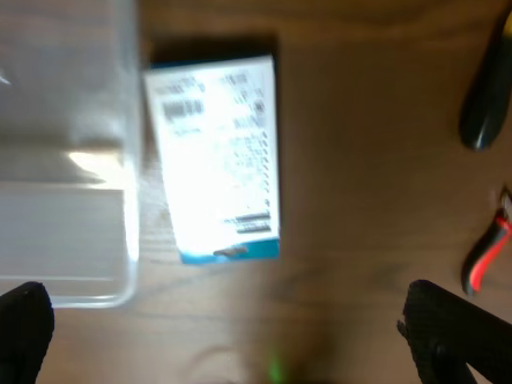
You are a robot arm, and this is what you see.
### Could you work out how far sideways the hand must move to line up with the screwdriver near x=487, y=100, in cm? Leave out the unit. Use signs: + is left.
-17.0

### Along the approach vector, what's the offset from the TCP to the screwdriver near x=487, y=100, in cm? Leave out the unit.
16.6

